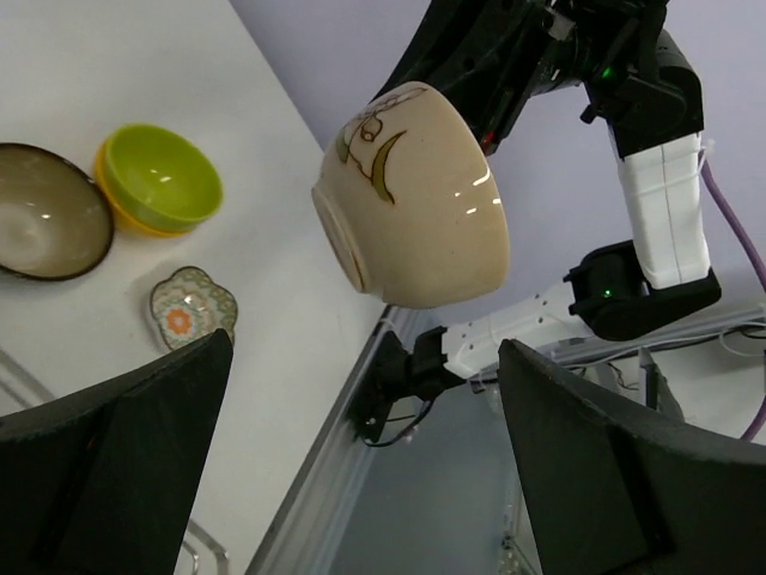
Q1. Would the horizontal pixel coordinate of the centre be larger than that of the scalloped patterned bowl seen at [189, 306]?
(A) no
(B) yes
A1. B

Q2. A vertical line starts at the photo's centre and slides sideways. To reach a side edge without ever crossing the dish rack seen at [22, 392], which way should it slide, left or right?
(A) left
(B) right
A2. B

